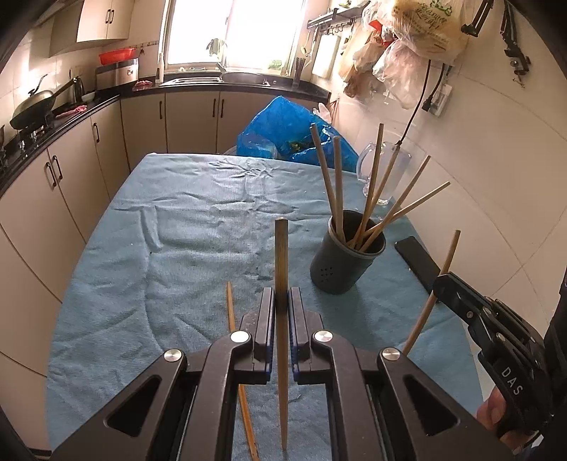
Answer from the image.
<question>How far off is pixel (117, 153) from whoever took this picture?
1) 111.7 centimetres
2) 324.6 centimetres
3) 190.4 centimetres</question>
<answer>1</answer>
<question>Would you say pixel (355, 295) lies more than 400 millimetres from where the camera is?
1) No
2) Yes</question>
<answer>1</answer>
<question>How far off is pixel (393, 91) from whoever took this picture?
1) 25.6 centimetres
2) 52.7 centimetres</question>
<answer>2</answer>
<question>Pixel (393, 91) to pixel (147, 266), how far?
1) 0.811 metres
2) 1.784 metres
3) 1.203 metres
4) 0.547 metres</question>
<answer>1</answer>
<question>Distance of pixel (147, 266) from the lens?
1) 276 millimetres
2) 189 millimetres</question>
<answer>1</answer>
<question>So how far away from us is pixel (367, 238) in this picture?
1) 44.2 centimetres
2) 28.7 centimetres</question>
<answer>2</answer>
